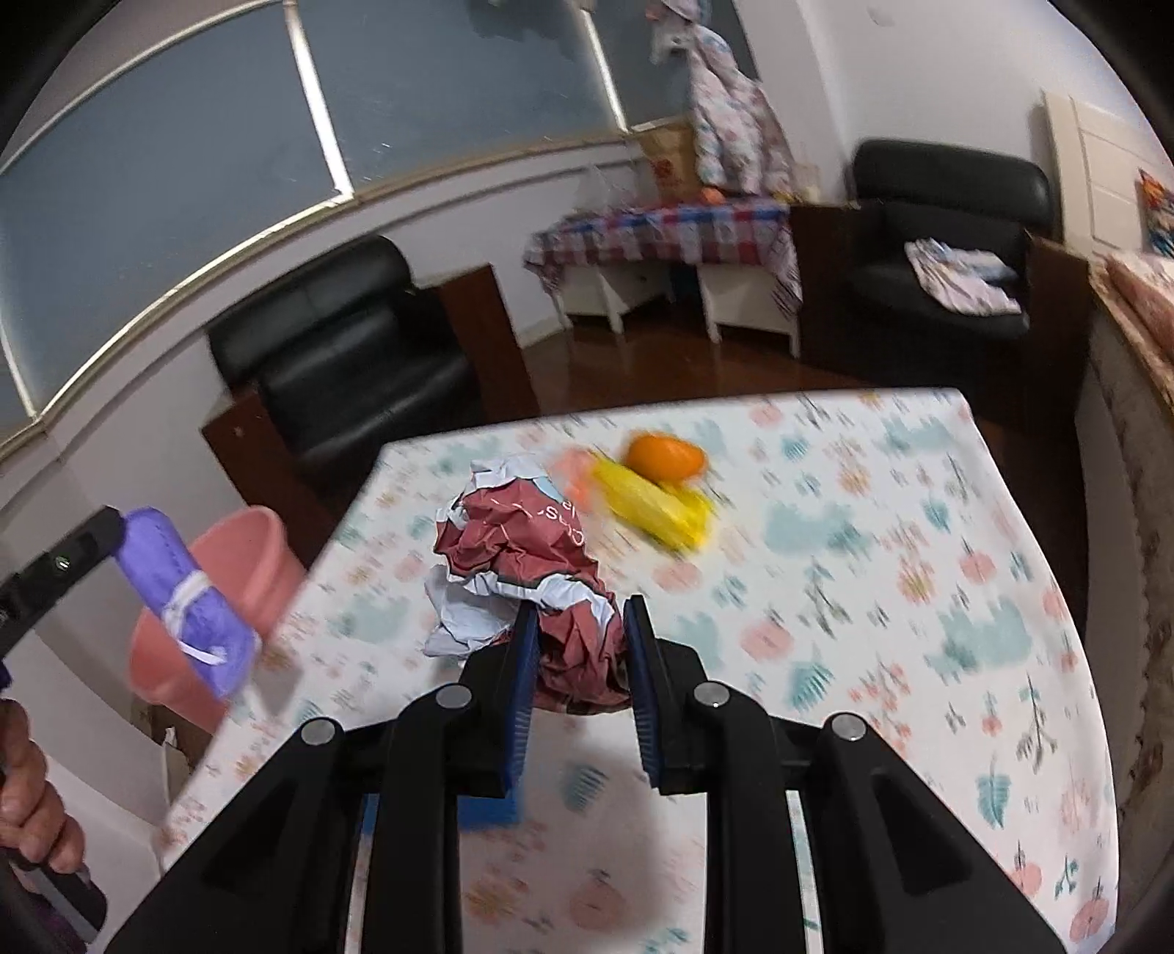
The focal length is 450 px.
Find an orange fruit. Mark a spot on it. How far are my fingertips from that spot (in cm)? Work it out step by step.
Where the fingertips would meet: at (588, 622), depth ≈ 12.9 cm
Orange fruit: at (662, 459), depth ≈ 27.9 cm
Ahead = object depth − fingertip depth = 27.9 − 12.9 = 15.0 cm
Right of the fingertips ≈ 4.8 cm
Down from the fingertips ≈ -6.1 cm
Straight-line distance = √(ahead² + right² + down²) = √(15.0² + 4.8² + (-6.1)²) = 16.9 cm
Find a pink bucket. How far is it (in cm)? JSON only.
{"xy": [246, 558], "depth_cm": 37.8}
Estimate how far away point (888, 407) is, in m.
0.275
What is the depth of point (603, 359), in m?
1.743
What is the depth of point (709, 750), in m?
0.066
